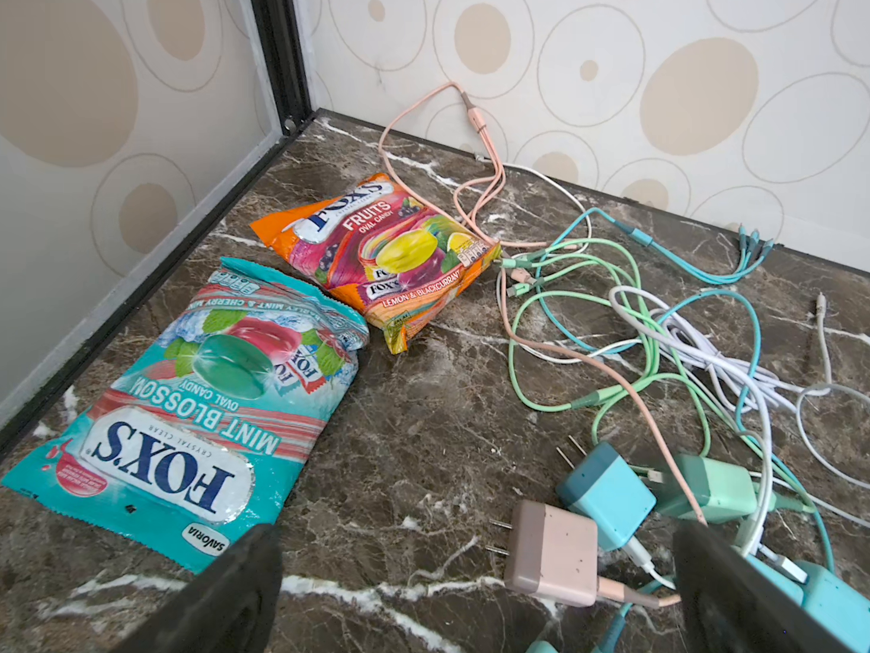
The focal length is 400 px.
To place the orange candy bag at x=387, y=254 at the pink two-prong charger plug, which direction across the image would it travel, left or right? right
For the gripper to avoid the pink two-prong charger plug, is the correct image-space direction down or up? up
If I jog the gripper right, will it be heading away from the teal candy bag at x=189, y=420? Yep.
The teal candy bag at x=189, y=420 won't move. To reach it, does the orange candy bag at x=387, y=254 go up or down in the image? down
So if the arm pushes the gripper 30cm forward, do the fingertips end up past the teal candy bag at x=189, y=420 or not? Yep.
